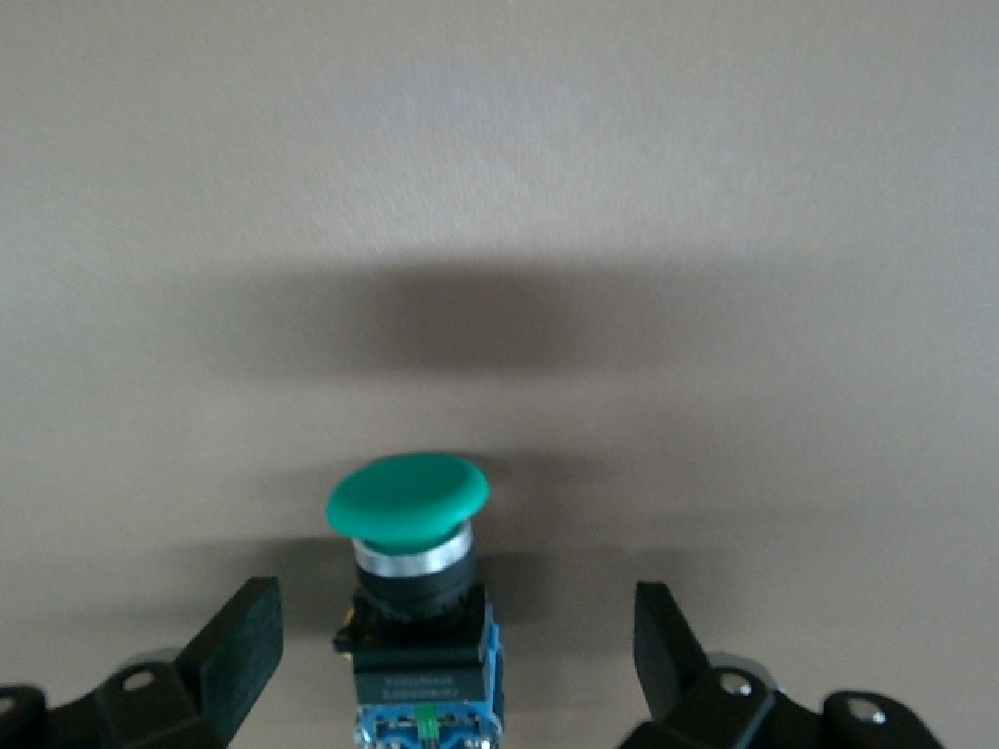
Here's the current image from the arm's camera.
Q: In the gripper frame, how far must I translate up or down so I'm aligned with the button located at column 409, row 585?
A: Around 14 millimetres up, I think.
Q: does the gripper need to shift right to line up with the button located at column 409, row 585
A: no
